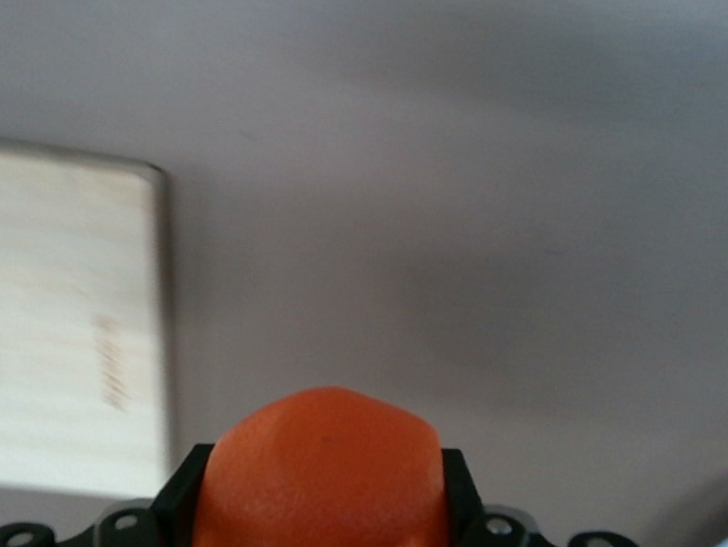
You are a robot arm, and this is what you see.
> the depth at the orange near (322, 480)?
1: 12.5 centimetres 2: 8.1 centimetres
1
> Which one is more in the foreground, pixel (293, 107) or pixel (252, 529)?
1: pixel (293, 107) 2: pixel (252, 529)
2
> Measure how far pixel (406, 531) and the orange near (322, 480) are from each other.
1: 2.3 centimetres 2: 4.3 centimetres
1
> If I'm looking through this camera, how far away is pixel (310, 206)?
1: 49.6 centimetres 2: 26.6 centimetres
2
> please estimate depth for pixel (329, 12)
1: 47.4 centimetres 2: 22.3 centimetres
2
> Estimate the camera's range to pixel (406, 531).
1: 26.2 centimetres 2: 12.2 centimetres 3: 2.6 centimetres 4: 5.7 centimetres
2
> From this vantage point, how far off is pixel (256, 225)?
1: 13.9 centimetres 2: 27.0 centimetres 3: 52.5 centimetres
2
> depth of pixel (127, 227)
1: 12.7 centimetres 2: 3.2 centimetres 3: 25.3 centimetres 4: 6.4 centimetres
3
